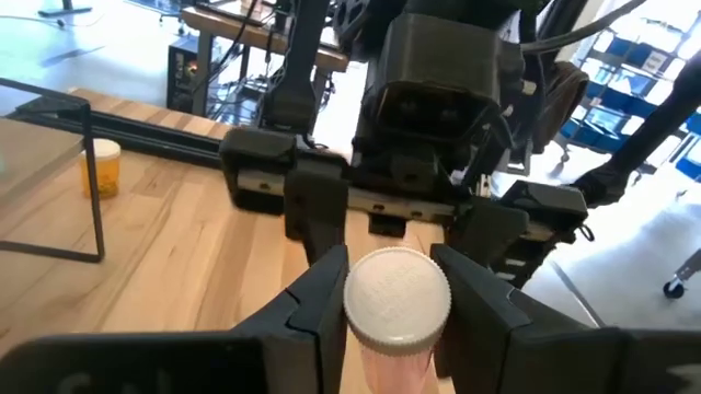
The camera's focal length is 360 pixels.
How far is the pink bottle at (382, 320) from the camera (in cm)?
7.7
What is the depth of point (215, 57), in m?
1.801
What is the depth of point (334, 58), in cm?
172.5
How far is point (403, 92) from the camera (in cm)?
14.2
